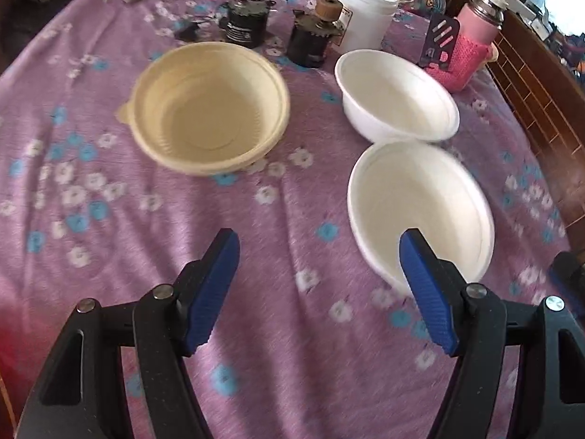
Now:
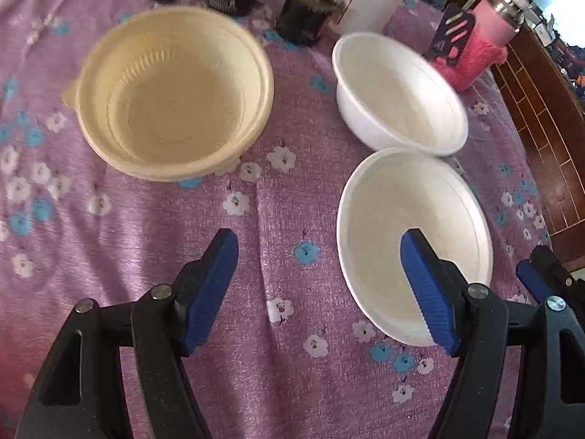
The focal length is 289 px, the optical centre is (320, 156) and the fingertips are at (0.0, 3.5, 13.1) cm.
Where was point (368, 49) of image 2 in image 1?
[366, 62]
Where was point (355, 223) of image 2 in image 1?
[365, 205]
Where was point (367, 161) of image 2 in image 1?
[368, 151]
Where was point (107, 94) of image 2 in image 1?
[153, 114]
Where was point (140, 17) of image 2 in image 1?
[172, 53]
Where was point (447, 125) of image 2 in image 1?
[440, 117]
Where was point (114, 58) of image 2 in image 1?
[156, 86]
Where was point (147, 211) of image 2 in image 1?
[194, 204]
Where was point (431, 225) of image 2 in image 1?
[436, 205]
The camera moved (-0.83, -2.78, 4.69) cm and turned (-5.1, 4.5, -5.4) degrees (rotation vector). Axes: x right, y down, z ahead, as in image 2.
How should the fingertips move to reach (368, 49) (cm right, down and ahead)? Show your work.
Same point in image 1: (366, 62)
Lens distortion: small
With the camera's turn undone = (366, 62) rotated by (5.1, -4.5, 5.4) degrees = (354, 38)
Parallax in x = 354 - 368 = -14 px
Pixels from centre = 354 - 320 = 34 px
Depth = (focal length * move right - pixels from centre * move ahead) / parallax = (289 * (-0.83) - 34 * 4.69) / (-14) = (-239.87 - 159.46) / (-14) = -399.33 / (-14) = 28.5 cm
Right of the camera ≈ 5.1 cm
Down from the camera ≈ -11.2 cm
From the fingertips = (right, down, depth) - fingertips = (5.1, -11.2, 28.5) - (0.0, 3.5, 13.1) = (5.1, -14.7, 15.4) cm
Between the fingers? no
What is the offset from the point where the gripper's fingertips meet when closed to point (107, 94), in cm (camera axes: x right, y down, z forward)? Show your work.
Same point in image 1: (153, 114)
Lens distortion: too large to triangulate
Estimated depth ≈ 17.1 cm
Right of the camera ≈ -16.1 cm
Down from the camera ≈ -4.7 cm
From the fingertips = (right, down, depth) - fingertips = (-16.1, -4.7, 17.1) - (0.0, 3.5, 13.1) = (-16.1, -8.2, 4.0) cm
Between the fingers? no
